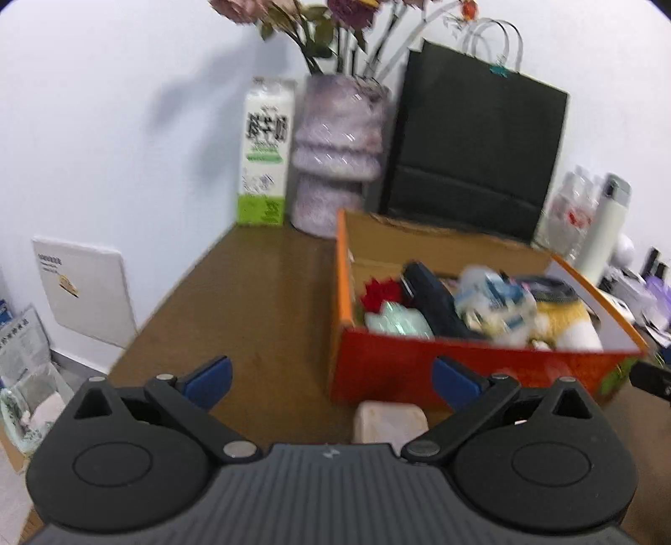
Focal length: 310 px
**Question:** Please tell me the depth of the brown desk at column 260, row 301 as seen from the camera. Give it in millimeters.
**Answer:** About 306 millimeters.

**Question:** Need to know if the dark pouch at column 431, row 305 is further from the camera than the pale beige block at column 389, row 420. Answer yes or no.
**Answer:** Yes.

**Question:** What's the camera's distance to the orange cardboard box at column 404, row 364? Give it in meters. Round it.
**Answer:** About 0.18 meters.

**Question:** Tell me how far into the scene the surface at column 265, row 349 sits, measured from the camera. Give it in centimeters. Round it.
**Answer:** About 25 centimeters.

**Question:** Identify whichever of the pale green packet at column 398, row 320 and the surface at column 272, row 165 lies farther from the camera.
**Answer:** The surface at column 272, row 165.

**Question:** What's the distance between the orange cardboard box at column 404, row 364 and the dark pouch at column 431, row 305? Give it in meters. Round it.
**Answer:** About 0.08 meters.

